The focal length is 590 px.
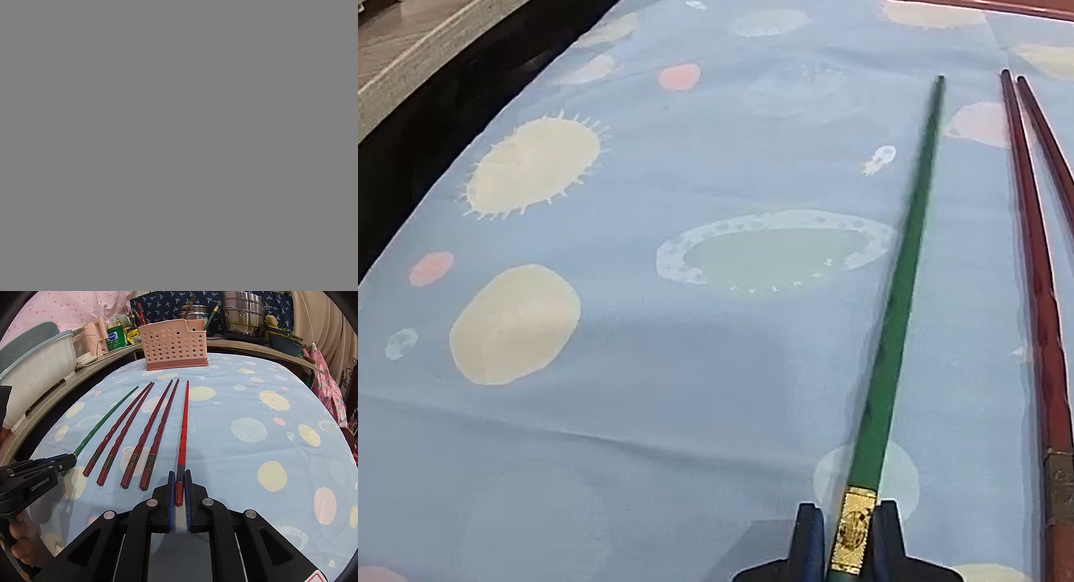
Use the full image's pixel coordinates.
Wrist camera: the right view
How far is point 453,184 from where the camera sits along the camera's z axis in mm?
251

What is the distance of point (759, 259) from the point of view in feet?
0.597

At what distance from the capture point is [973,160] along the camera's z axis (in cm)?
20.2

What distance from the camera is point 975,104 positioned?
229 millimetres

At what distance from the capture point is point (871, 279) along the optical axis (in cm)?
16.9

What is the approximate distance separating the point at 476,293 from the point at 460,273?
1.6 centimetres

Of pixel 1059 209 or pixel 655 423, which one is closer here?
pixel 655 423

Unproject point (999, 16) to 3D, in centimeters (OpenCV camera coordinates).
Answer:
(16.0, -17.4, 30.0)

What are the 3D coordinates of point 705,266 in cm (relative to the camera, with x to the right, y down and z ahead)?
(-0.3, -0.8, 18.4)

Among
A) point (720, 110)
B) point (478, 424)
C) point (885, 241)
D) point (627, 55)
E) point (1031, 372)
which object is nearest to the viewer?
point (1031, 372)

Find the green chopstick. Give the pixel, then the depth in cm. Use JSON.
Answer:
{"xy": [903, 283], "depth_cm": 16.5}

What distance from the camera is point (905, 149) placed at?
0.693ft

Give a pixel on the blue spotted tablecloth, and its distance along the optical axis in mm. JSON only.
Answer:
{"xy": [616, 416], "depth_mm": 152}

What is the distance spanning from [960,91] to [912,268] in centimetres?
12.0

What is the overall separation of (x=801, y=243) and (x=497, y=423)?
0.106 metres

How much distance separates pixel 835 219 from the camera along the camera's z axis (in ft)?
0.622

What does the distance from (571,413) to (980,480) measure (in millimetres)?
107

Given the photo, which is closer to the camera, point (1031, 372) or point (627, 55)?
point (1031, 372)

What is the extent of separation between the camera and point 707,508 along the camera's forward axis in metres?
0.130
